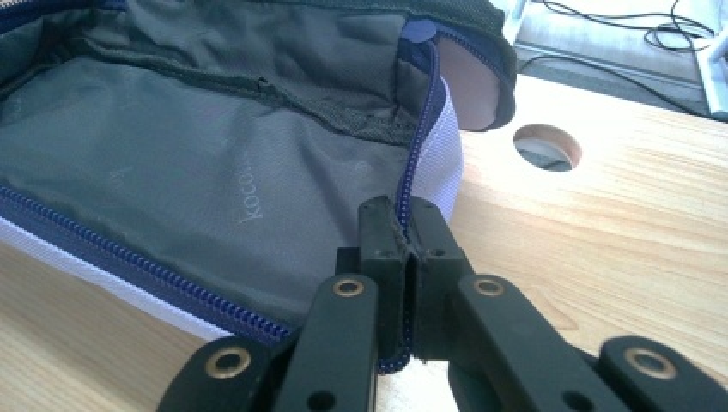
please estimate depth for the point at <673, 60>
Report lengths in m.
1.458

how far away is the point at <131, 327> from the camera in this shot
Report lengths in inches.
7.4

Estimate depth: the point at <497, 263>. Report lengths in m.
0.214

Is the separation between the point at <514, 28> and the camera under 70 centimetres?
No.

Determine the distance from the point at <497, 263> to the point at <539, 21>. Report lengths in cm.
179.1

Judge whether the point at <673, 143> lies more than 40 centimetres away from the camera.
No.

